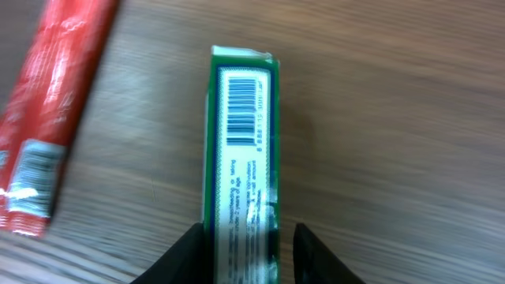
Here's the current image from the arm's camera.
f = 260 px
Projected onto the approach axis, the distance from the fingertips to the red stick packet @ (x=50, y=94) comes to four centimetres.
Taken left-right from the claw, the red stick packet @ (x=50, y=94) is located nine centimetres left.
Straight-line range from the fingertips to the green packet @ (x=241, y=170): three centimetres.
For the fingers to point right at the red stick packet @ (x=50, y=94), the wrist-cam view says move up.
